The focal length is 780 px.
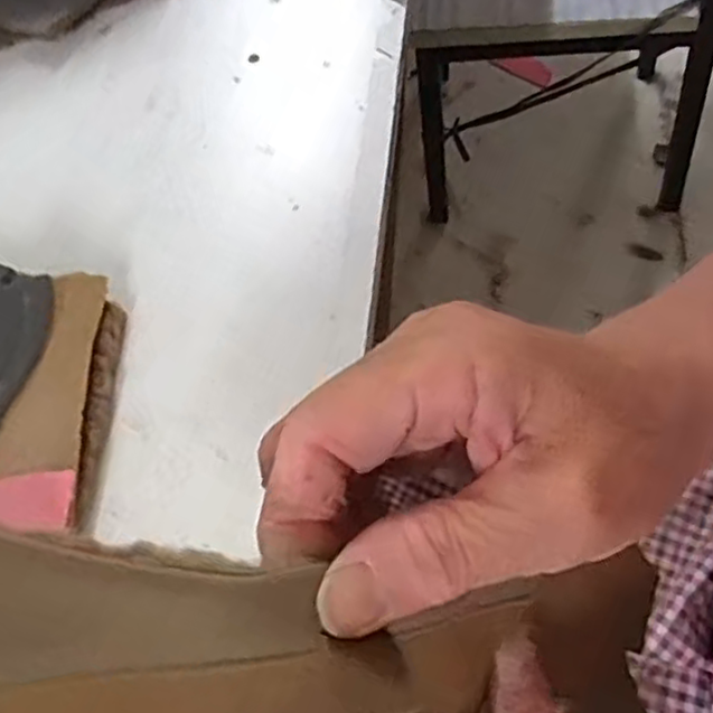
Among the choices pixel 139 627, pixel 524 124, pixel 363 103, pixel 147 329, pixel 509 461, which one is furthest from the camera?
pixel 524 124

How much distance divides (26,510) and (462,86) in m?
1.194

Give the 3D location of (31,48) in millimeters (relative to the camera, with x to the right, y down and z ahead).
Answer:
(-224, -215, 543)

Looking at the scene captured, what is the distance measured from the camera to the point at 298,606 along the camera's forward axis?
0.178 m

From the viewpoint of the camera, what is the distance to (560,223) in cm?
122.6

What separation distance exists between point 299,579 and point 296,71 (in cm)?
40.9

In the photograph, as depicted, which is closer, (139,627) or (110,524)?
(139,627)

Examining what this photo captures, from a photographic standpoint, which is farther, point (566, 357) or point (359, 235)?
point (359, 235)

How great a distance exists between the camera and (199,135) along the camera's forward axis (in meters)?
0.488

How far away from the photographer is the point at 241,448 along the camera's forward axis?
0.397 m

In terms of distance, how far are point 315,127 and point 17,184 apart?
18.9 cm

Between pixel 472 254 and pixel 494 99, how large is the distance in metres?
0.368

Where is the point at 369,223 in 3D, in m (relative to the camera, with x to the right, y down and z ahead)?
(0.008, -0.078, 0.446)

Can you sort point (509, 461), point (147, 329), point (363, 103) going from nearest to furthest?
point (509, 461) → point (147, 329) → point (363, 103)

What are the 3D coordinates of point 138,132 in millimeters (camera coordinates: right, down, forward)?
(-138, -144, 496)

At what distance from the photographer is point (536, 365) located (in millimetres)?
182

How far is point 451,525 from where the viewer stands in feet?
0.586

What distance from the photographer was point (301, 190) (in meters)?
0.461

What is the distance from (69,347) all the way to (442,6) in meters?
0.681

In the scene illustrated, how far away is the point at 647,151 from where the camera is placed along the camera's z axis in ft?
4.111

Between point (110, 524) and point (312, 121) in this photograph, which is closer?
point (110, 524)

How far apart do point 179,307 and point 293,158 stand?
117mm

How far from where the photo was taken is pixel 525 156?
4.057ft
